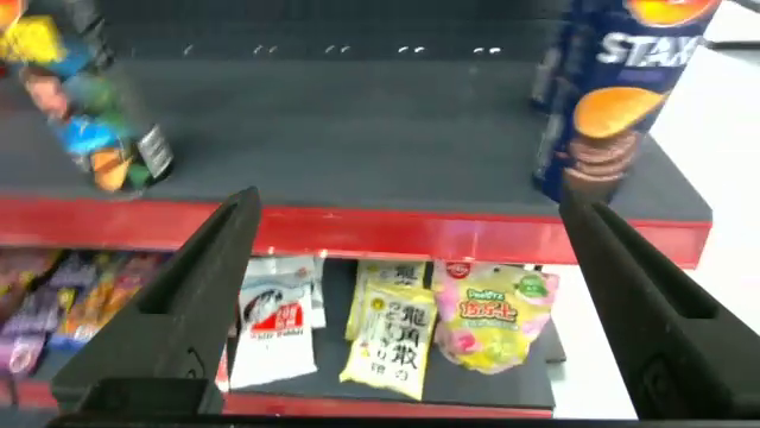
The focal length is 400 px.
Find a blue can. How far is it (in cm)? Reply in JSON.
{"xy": [612, 96], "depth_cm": 24.5}
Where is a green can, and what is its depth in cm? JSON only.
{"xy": [102, 113], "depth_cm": 27.3}
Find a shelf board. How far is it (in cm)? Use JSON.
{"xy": [355, 131], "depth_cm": 40.5}
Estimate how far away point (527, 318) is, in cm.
57.5
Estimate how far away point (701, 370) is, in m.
0.069
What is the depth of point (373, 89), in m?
0.478
